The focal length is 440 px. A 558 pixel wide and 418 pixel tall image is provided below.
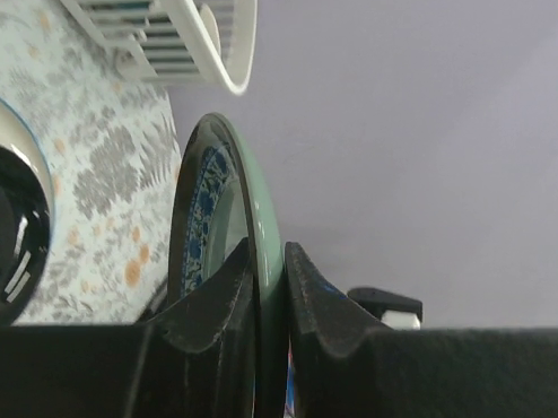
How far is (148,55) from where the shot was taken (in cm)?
52.4

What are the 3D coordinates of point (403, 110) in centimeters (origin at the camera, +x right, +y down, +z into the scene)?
(20.5, -16.2, 72.2)

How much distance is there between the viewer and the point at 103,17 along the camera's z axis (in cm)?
46.8

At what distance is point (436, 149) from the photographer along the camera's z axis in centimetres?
73.7

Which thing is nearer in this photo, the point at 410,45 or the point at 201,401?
the point at 201,401

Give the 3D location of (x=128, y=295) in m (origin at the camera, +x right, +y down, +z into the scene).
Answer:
(-0.209, 0.120, 0.616)

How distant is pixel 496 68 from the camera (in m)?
0.666

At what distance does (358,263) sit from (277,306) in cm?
77.0

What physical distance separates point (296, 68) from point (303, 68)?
0.037ft

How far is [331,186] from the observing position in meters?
0.802

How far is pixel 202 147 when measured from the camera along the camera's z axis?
0.190m

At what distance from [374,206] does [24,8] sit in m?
0.600

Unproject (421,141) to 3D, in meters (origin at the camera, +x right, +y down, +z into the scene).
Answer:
(0.239, -0.112, 0.737)

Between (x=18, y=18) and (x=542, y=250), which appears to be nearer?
(x=18, y=18)

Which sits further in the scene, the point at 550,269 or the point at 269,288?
the point at 550,269

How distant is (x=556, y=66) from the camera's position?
647 millimetres

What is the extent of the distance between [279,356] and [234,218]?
0.089 m

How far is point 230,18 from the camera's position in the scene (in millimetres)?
667

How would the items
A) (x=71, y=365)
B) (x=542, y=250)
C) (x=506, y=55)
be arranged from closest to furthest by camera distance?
(x=71, y=365) → (x=506, y=55) → (x=542, y=250)

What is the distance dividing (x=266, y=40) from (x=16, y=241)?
50.7 cm

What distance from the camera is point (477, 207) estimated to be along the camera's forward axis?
767 millimetres

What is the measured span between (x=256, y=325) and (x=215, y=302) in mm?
20

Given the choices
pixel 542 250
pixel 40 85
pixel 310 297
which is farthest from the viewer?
pixel 542 250
